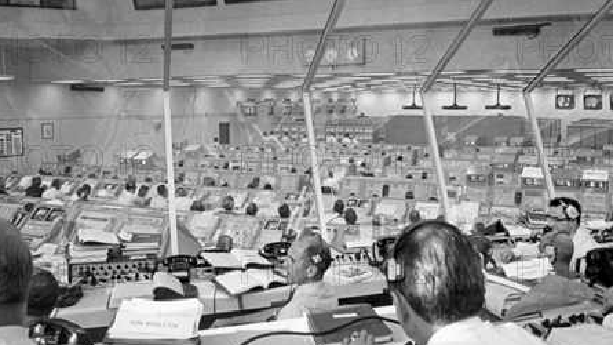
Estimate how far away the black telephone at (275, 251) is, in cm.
401.4
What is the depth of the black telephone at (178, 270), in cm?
360.0
